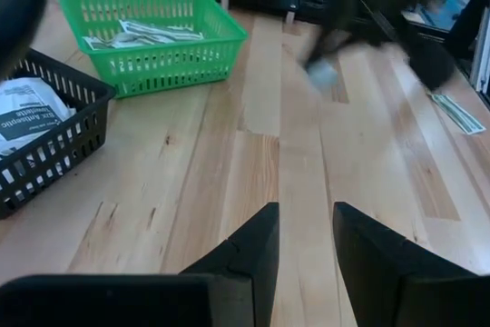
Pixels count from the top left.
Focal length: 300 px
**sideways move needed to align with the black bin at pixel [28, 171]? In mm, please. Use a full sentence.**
To be in line with the black bin, the fingertips should slide 169 millimeters to the left.

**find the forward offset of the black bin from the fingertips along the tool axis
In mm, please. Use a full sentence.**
Only counting the approach direction, the black bin is forward of the fingertip plane by 73 millimeters.

